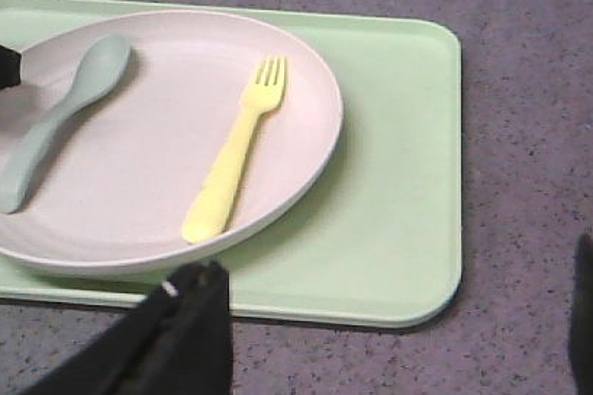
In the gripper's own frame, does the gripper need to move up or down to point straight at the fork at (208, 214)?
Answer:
Down.
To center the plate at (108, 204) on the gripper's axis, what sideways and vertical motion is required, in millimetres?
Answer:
157 millimetres left and 115 millimetres down.
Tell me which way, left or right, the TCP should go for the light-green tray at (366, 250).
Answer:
Left.
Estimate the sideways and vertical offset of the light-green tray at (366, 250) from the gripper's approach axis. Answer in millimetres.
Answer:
13 millimetres left and 128 millimetres down.
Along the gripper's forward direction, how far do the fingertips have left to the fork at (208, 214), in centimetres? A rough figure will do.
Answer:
24 centimetres.
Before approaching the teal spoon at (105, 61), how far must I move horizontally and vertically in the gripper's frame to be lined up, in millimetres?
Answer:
189 millimetres left and 63 millimetres down.
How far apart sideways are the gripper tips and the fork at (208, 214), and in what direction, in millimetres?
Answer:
98 millimetres left.
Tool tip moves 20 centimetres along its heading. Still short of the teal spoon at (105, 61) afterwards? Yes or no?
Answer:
Yes.
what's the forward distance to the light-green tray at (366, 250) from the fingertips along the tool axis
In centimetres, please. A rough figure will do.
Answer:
23 centimetres.
